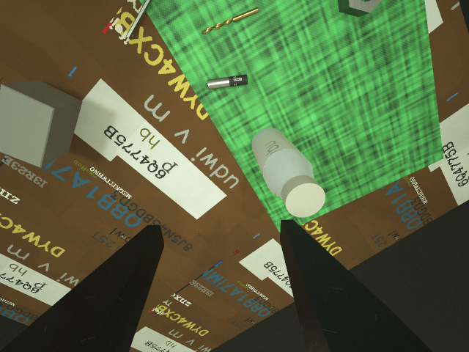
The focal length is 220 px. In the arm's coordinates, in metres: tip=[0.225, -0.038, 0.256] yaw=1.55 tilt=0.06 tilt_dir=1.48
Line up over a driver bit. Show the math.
Driver bit: at (138, 18)
Where the gripper would land: (218, 135)
Offset right in the image ≈ -0.069 m
Offset up in the image ≈ 0.122 m
Image right, in the arm's axes = (cos(yaw), sin(yaw)) = (cos(1.55), sin(1.55)) = (0.021, 1.000)
Image up, in the arm's axes = (-sin(yaw), cos(yaw)) = (-1.000, 0.021)
Move = offset right * image right + offset up * image up = -0.069 * (0.021, 1.000) + 0.122 * (-1.000, 0.021) = (-0.123, -0.066) m
New position = tip + move = (0.225, -0.038) + (-0.123, -0.066) = (0.102, -0.104) m
Distance to move = sqrt((-0.123)^2 + (-0.066)^2) = 0.140 m
Lined up to begin with (within 0.02 m)? 0.140 >= 0.02, so no
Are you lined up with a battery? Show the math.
Battery: at (227, 81)
Where the gripper would land: (218, 135)
Offset right in the image ≈ 0.014 m
Offset up in the image ≈ 0.061 m
Image right, in the arm's axes = (cos(yaw), sin(yaw)) = (cos(1.55), sin(1.55)) = (0.021, 1.000)
Image up, in the arm's axes = (-sin(yaw), cos(yaw)) = (-1.000, 0.021)
Move = offset right * image right + offset up * image up = 0.014 * (0.021, 1.000) + 0.061 * (-1.000, 0.021) = (-0.061, 0.015) m
New position = tip + move = (0.225, -0.038) + (-0.061, 0.015) = (0.164, -0.023) m
Distance to move = sqrt((-0.061)^2 + 0.015^2) = 0.063 m
Lined up (within 0.02 m)? 0.063 >= 0.02, so no
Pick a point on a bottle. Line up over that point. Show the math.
Bottle: at (287, 172)
Where the gripper would land: (218, 135)
Offset right in the image ≈ 0.054 m
Offset up in the image ≈ -0.003 m
Image right, in the arm's axes = (cos(yaw), sin(yaw)) = (cos(1.55), sin(1.55)) = (0.021, 1.000)
Image up, in the arm's axes = (-sin(yaw), cos(yaw)) = (-1.000, 0.021)
Move = offset right * image right + offset up * image up = 0.054 * (0.021, 1.000) + (-0.003) * (-1.000, 0.021) = (0.004, 0.054) m
New position = tip + move = (0.225, -0.038) + (0.004, 0.054) = (0.229, 0.016) m
Distance to move = sqrt(0.004^2 + 0.054^2) = 0.054 m
Lined up to begin with (within 0.02 m)? 0.054 >= 0.02, so no
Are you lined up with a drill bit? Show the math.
Drill bit: at (233, 20)
Where the gripper would land: (218, 135)
Offset right in the image ≈ 0.024 m
Offset up in the image ≈ 0.118 m
Image right, in the arm's axes = (cos(yaw), sin(yaw)) = (cos(1.55), sin(1.55)) = (0.021, 1.000)
Image up, in the arm's axes = (-sin(yaw), cos(yaw)) = (-1.000, 0.021)
Move = offset right * image right + offset up * image up = 0.024 * (0.021, 1.000) + 0.118 * (-1.000, 0.021) = (-0.117, 0.026) m
New position = tip + move = (0.225, -0.038) + (-0.117, 0.026) = (0.108, -0.012) m
Distance to move = sqrt((-0.117)^2 + 0.026^2) = 0.120 m
Lined up (within 0.02 m)? 0.120 >= 0.02, so no
